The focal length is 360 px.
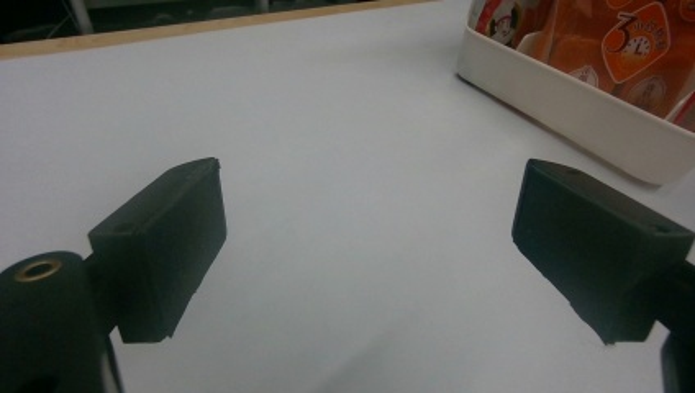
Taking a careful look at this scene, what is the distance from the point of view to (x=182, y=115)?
257mm

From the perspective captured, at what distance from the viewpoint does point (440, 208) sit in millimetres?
226

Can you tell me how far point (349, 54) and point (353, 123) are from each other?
128mm

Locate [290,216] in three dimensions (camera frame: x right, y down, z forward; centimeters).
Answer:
(-3.1, 1.2, 20.3)

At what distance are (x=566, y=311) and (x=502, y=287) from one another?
34 mm

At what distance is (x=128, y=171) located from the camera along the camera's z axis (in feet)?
0.686

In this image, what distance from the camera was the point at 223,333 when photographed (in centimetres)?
14.9

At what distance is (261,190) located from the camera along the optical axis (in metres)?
0.214

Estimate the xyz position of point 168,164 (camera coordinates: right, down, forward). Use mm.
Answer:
(-110, -19, 218)

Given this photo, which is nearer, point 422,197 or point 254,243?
point 254,243

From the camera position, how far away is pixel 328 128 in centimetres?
27.3

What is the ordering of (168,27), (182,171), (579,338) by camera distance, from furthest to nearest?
(168,27)
(579,338)
(182,171)

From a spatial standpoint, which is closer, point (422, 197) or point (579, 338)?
point (579, 338)

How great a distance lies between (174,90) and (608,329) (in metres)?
0.301

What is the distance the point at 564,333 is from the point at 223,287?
0.549ft

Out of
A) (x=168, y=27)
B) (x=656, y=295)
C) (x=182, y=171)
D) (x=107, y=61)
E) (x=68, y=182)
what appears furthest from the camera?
(x=168, y=27)

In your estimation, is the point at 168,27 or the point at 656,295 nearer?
the point at 656,295

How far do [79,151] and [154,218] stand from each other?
198 millimetres

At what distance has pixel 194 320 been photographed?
15.2cm

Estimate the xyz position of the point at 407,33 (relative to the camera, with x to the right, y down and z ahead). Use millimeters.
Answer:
(77, -204, 444)

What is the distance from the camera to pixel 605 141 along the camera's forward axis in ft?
0.918

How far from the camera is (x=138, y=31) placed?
0.369 m

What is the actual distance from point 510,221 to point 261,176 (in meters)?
0.161
